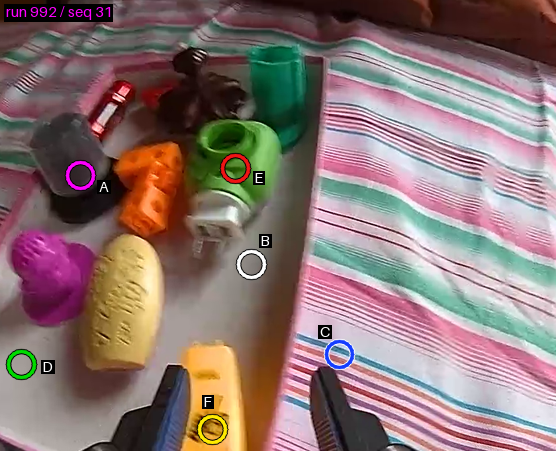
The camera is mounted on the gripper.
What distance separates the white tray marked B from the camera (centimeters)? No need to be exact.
22
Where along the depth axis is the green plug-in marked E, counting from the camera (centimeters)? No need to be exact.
21
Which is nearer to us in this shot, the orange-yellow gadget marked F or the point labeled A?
orange-yellow gadget marked F
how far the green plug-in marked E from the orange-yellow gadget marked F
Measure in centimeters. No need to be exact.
13
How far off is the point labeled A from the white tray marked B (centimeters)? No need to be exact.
12
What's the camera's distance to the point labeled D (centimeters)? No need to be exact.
19
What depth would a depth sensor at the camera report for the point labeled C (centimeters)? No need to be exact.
19
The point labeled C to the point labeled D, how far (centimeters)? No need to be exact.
18
